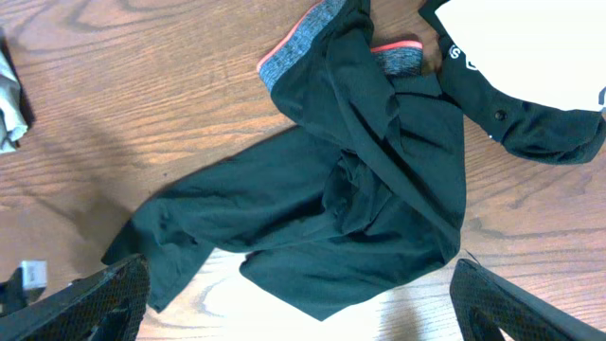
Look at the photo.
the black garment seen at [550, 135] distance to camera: 33 cm
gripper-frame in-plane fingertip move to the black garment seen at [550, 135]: right 27 cm / down 3 cm
